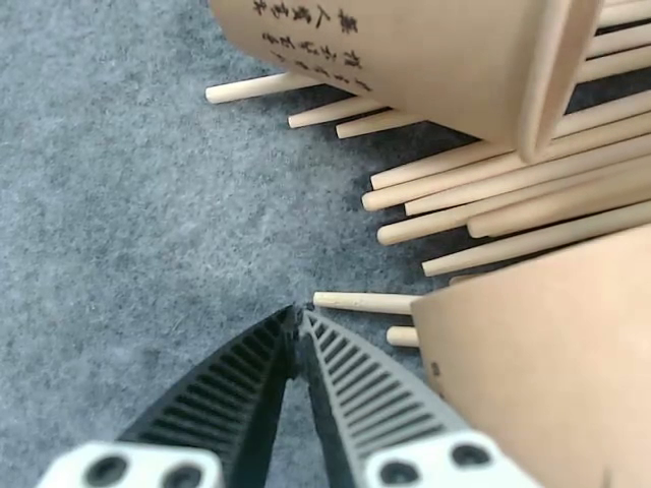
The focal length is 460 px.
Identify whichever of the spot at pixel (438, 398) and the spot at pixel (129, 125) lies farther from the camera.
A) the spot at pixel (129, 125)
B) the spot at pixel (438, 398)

A)

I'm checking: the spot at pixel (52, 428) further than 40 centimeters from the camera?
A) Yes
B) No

B)

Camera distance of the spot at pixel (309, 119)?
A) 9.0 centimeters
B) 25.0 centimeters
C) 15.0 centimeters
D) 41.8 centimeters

C)

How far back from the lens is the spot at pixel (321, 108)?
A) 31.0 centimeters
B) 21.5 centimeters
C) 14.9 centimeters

C)

